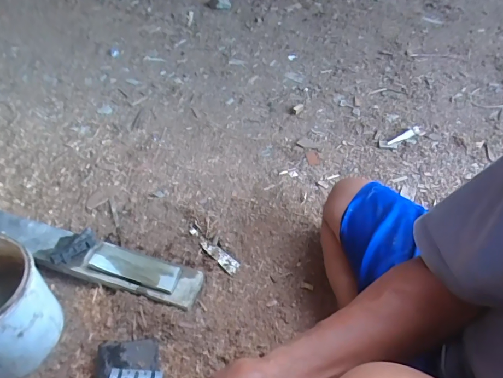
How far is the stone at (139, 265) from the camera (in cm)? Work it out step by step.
Edge pixels: (93, 254), (177, 281)
True span ≈ 17.5 cm
Span in pixels = √((177 - 93)² + (281 - 254)²) = 88 px
Focal length ≈ 360 px
Distance = focal length × true span / span in pixels = 360 × 17.5 / 88 = 71.6 cm
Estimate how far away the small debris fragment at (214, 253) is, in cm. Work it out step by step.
Edge pixels: (189, 230), (237, 271)
True span ≈ 13.6 cm
Span in pixels = √((237 - 189)² + (271 - 230)²) = 63 px
Distance = focal length × true span / span in pixels = 360 × 13.6 / 63 = 77.7 cm
